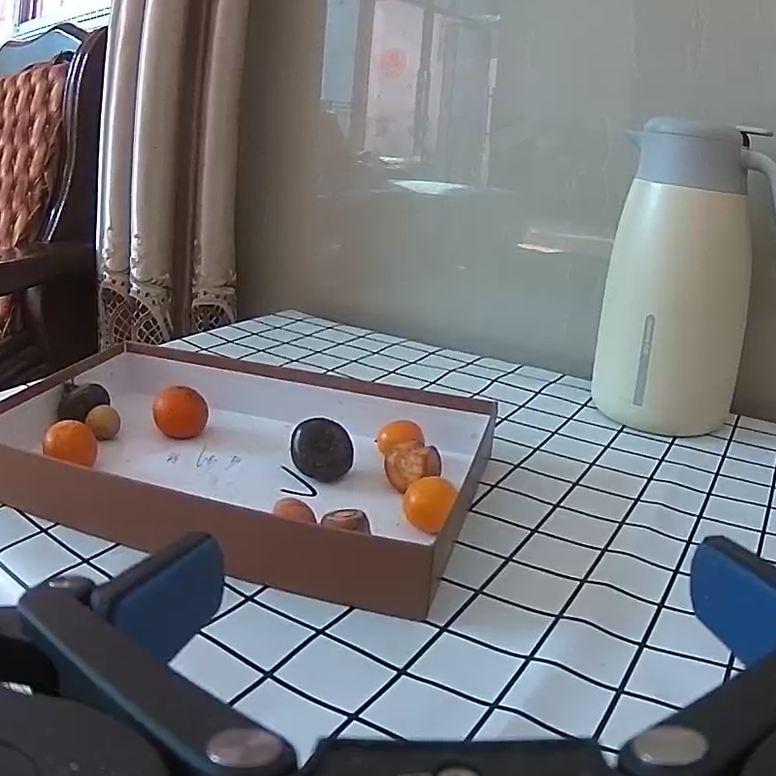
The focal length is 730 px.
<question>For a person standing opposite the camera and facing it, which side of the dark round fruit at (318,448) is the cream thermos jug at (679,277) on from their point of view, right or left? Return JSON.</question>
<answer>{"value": "left"}</answer>
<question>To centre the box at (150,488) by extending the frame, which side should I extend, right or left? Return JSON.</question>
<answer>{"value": "left"}</answer>
